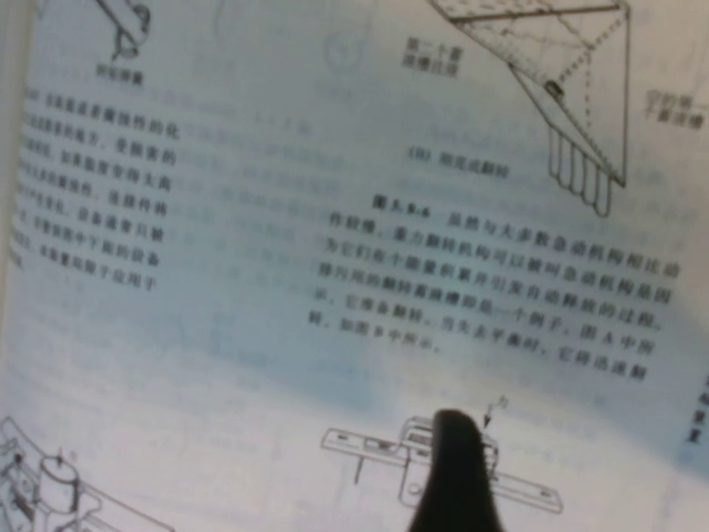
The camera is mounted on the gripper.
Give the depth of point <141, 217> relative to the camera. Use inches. 5.5 in
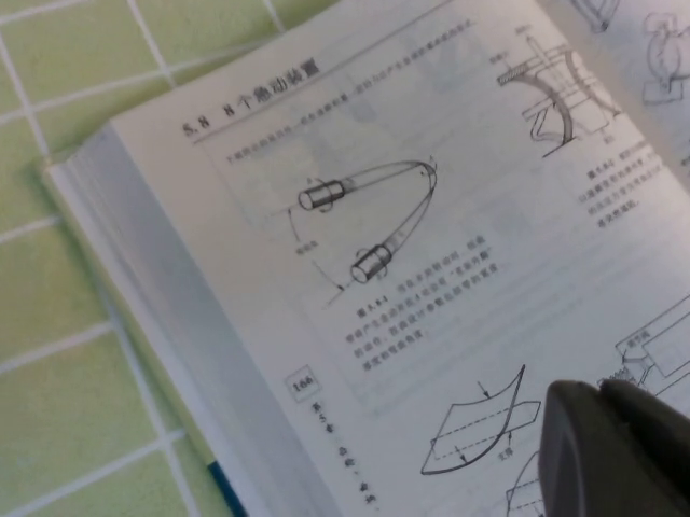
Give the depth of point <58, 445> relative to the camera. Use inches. 7.9 in
